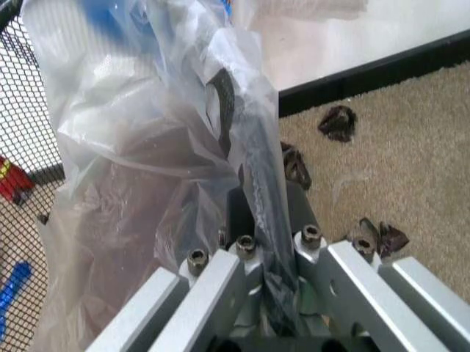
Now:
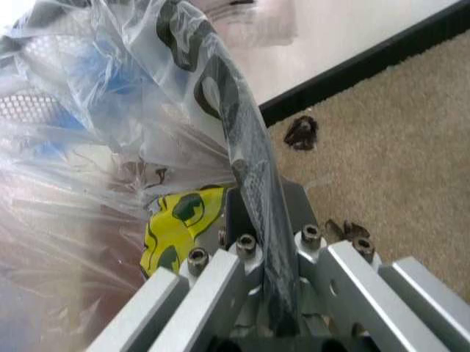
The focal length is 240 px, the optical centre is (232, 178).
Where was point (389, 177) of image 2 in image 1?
[434, 184]
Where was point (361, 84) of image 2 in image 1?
[409, 82]
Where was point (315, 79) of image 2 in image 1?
[361, 68]
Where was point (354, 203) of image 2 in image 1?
[392, 205]
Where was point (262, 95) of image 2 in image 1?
[300, 75]
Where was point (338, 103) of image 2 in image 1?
[381, 98]
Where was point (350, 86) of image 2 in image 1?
[396, 83]
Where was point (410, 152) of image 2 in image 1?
[460, 161]
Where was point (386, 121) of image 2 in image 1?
[434, 125]
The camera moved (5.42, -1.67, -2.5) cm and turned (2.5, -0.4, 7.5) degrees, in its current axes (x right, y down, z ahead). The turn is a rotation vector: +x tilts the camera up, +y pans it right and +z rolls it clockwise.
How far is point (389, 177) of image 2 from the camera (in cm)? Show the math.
Match in image 1: (434, 184)
Lens distortion: small
Without the rotation = (434, 184) rotated by (-2.5, 0.4, -7.5) degrees = (437, 168)
Parallax in x = 437 - 389 = 48 px
Pixels from centre = 437 - 232 = 205 px
Depth = (focal length * move right - pixels from centre * move ahead) / parallax = (240 * 5.42 - 205 * (-2.5)) / 48 = (1300.8 - (-512.5)) / 48 = 1813.3 / 48 = 37.8 cm
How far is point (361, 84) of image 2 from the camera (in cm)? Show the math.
Match in image 1: (409, 82)
Lens distortion: small, but non-square pixels can throw off triangulation
Estimated depth ≈ 45.2 cm
